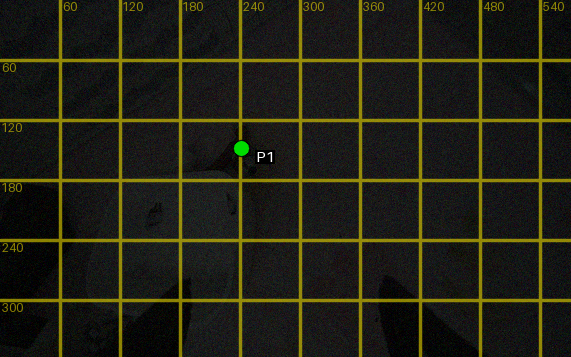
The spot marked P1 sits 25.0 cm from the gripper's fingertips.
